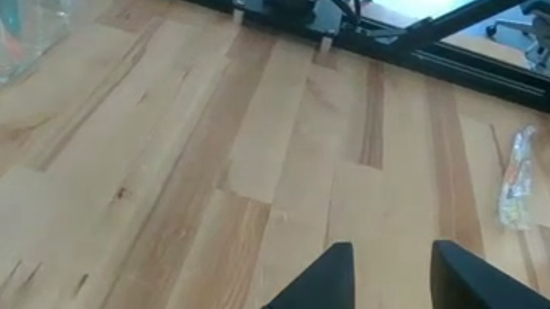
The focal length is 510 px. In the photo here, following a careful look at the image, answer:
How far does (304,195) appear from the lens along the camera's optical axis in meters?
0.404

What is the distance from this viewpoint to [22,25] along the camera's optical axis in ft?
1.574

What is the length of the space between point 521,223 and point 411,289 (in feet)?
0.503

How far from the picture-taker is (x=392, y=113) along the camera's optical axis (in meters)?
0.529

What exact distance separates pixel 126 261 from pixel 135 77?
0.682ft

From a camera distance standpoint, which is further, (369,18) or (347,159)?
(369,18)

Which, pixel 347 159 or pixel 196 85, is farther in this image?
pixel 196 85

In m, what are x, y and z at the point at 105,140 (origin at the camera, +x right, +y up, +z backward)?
(-0.126, 0.010, -0.408)

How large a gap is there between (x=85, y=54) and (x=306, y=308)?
46.9cm

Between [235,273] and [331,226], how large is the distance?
0.087m

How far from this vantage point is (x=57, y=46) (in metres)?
0.492

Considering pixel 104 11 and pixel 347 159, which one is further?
pixel 104 11

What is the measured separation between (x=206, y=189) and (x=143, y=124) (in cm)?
8.5

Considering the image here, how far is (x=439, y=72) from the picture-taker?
0.613 metres

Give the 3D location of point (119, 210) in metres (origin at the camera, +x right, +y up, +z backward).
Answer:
(-0.102, -0.038, -0.356)

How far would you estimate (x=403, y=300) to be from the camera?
0.341m

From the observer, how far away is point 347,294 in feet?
0.272

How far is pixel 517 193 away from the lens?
463mm

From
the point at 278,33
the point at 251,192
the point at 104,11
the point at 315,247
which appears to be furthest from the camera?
the point at 278,33

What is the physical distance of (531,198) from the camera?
46.3 centimetres

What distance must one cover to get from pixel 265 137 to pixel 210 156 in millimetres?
57

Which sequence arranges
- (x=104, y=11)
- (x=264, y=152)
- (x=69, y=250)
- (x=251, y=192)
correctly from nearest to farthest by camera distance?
(x=69, y=250) → (x=251, y=192) → (x=264, y=152) → (x=104, y=11)

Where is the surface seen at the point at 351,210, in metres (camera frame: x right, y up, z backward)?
(0.062, -0.045, -0.401)
